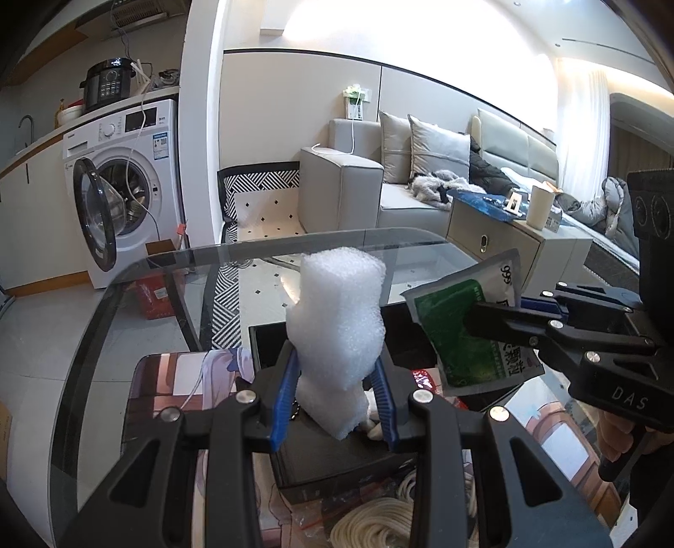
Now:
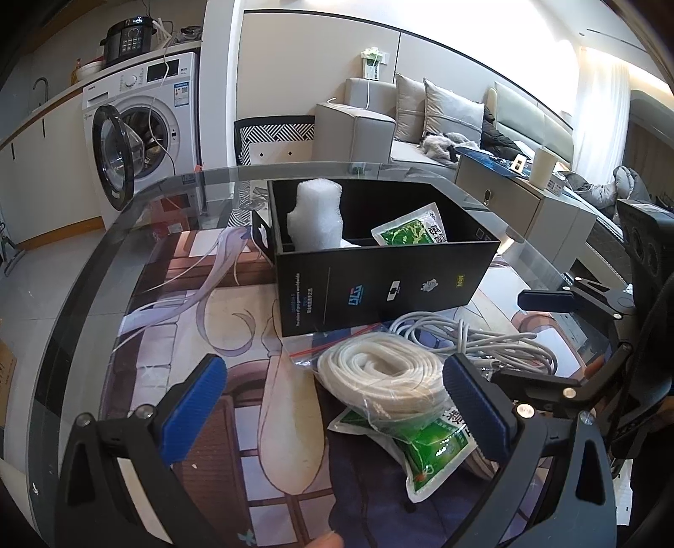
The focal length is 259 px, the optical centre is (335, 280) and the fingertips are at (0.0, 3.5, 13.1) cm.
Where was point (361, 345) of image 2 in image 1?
[373, 519]
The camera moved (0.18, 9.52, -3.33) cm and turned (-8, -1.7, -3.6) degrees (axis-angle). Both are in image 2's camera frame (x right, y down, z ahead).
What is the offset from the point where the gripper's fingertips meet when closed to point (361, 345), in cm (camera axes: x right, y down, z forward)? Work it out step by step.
In image 1: (373, 519)
Lens distortion: too large to triangulate
Depth ≈ 16.2 cm
Right of the camera ≈ 1.7 cm
Down from the camera ≈ 4.2 cm
From the fingertips = (right, down, depth) - fingertips = (1.7, 4.2, 16.2) - (0.0, 3.5, 13.1) = (1.7, 0.7, 3.1) cm
If I closed now, would that point be between the fingertips? no
